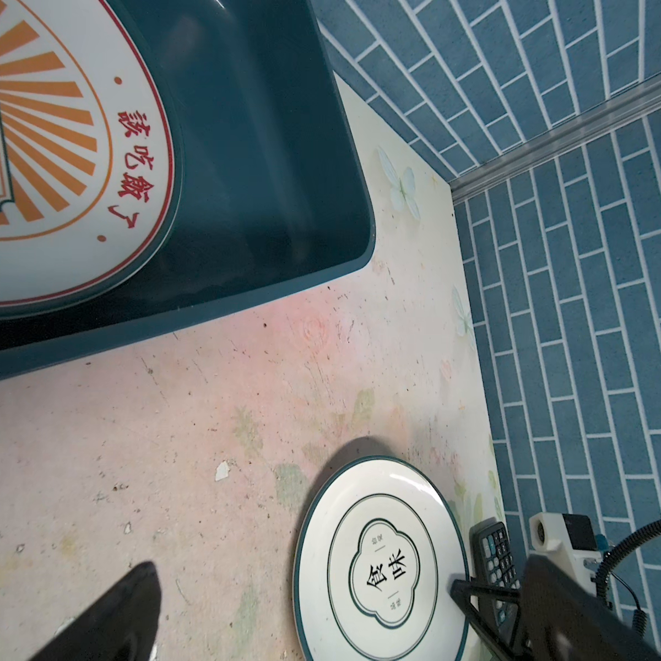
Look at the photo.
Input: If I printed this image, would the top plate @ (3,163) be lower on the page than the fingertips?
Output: No.
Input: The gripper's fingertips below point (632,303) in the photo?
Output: Yes.
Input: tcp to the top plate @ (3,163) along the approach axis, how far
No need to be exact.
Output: 11cm.
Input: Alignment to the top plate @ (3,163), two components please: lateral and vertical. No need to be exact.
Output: 13cm left, then 9cm up.
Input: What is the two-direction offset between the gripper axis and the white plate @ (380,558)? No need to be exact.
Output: 4cm right, then 20cm down.
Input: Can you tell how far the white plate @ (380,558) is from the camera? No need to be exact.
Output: 33cm.
